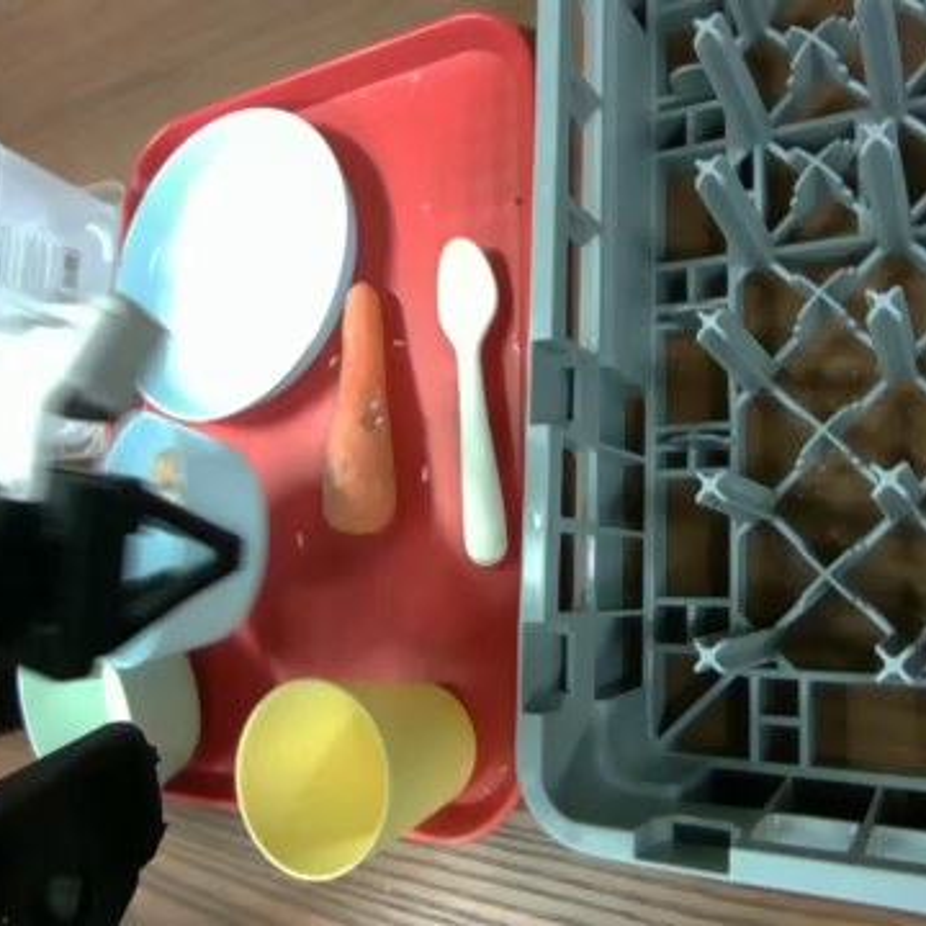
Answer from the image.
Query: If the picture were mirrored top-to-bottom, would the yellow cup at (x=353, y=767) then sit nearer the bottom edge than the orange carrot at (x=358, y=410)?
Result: No.
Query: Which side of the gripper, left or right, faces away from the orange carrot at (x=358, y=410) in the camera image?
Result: Right.
